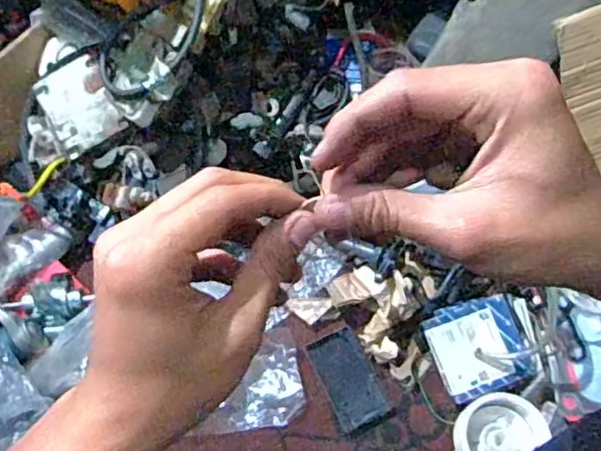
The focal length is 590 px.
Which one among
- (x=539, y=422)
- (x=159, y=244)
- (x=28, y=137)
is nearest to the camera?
(x=159, y=244)

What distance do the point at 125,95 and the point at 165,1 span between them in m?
0.131

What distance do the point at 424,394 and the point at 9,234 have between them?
1.920 ft

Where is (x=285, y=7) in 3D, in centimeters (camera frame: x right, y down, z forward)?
(-2.1, -29.3, 81.3)

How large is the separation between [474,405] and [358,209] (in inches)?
22.17

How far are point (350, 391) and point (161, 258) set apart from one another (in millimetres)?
586

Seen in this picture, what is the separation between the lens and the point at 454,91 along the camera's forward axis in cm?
22.0

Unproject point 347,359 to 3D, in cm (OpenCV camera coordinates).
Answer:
(6.0, 17.6, 76.2)

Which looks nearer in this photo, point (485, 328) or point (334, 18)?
point (485, 328)

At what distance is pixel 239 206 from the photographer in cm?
23.3

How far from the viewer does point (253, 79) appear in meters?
0.821

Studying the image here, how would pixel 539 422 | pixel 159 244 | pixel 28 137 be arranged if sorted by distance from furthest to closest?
1. pixel 28 137
2. pixel 539 422
3. pixel 159 244

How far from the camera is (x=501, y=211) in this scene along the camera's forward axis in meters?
0.222

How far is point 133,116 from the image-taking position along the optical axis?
28.17 inches

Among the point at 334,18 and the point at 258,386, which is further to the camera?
the point at 334,18

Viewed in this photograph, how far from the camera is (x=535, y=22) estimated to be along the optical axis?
0.727 meters

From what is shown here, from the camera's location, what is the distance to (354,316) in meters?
0.779

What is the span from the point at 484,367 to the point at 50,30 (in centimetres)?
71.4

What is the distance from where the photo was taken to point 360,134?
0.231 m

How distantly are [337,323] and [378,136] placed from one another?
1.854 feet

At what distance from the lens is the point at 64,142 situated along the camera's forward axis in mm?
755

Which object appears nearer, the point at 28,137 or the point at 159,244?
the point at 159,244

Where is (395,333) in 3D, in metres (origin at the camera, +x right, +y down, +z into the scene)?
(0.123, 0.142, 0.772)
